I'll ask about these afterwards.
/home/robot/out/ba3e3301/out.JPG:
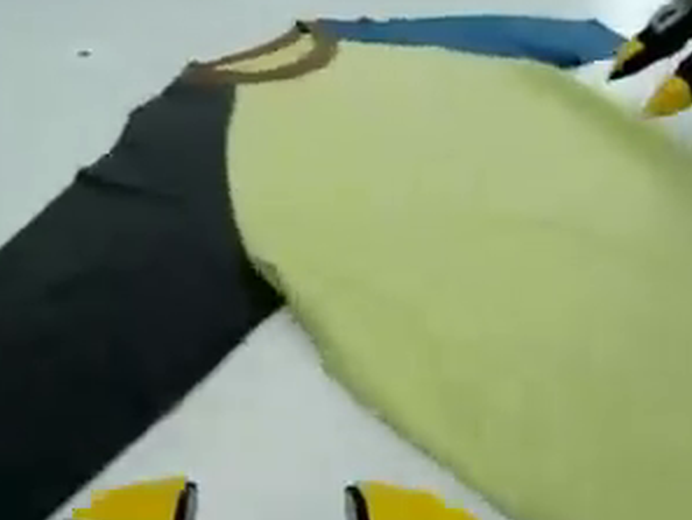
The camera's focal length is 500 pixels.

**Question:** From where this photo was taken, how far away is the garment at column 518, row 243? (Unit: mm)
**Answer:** Looks like 251 mm.

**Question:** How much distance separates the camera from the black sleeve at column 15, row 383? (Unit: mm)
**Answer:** It's 160 mm away.

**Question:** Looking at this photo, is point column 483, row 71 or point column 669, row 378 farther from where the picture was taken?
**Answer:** Point column 483, row 71 is deeper.

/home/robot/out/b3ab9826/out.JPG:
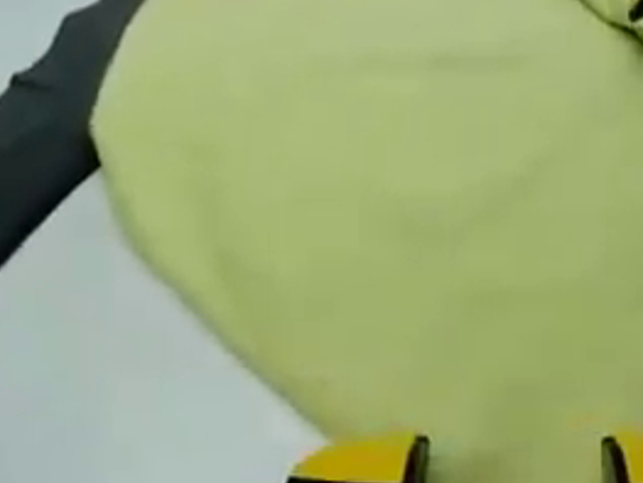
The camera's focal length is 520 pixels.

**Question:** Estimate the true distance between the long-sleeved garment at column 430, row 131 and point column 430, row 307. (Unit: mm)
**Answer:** Straight line: 83 mm.

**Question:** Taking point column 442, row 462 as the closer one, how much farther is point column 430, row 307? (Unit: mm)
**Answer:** Looks like 30 mm.

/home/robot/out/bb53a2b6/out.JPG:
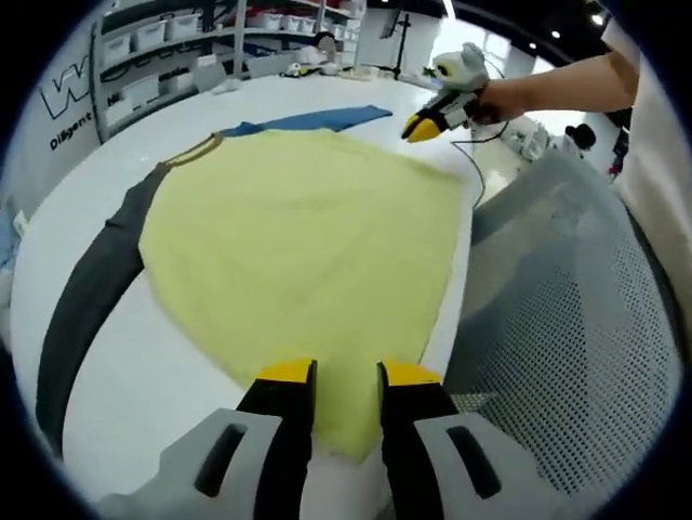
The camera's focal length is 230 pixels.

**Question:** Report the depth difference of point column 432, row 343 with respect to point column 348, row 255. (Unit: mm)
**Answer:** Depth difference is -40 mm.

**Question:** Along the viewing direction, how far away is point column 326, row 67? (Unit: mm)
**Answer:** The depth is 1001 mm.

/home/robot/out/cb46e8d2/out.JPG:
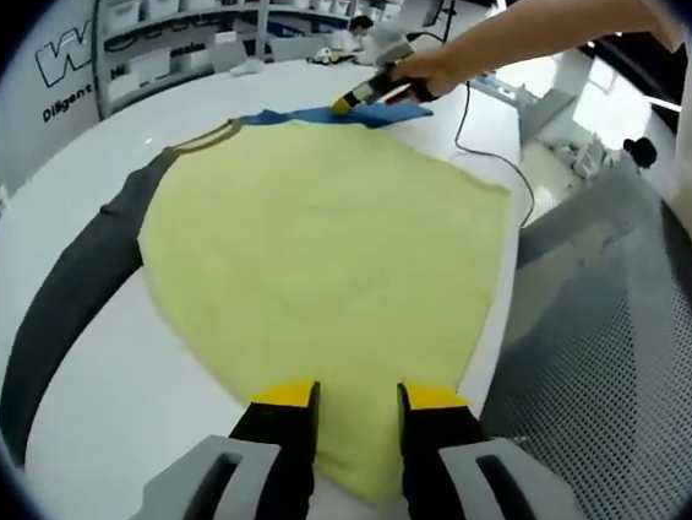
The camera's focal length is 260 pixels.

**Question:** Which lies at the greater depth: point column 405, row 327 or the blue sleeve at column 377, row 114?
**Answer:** That would be the blue sleeve at column 377, row 114.

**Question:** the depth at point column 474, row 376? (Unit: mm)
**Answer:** Roughly 147 mm.

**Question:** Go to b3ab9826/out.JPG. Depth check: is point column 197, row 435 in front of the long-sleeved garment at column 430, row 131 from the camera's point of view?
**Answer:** yes

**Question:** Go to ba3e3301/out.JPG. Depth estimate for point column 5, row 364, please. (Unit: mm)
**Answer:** About 164 mm from the camera.

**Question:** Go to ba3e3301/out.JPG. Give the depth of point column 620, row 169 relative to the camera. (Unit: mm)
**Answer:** Looks like 318 mm.

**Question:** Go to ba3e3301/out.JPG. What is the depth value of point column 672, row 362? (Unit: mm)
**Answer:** Somewhere near 210 mm.

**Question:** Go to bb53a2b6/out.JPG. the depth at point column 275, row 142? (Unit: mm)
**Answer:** I'd estimate 316 mm.

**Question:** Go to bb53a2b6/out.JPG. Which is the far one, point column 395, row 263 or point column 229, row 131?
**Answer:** I think point column 229, row 131.

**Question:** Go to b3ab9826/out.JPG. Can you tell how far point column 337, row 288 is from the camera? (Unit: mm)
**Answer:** Somewhere near 173 mm.

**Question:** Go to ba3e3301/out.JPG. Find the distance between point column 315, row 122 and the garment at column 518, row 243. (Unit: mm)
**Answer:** That's roughly 140 mm.

